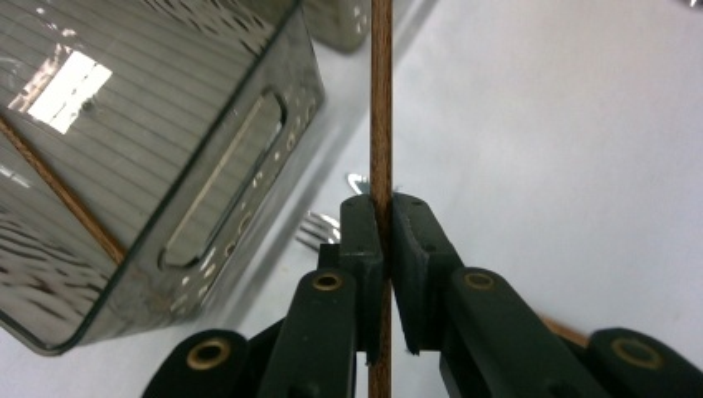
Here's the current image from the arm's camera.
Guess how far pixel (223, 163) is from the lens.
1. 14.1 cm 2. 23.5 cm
1
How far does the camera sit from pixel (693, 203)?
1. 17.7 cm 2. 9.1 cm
1
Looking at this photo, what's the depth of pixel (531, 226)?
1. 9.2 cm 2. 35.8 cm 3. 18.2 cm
3
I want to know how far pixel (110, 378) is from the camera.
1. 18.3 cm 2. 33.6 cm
1
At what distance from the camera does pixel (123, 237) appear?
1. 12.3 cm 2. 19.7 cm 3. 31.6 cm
2
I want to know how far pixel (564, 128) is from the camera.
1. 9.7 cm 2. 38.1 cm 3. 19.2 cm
3
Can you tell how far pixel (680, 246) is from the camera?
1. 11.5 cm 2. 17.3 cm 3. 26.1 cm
2
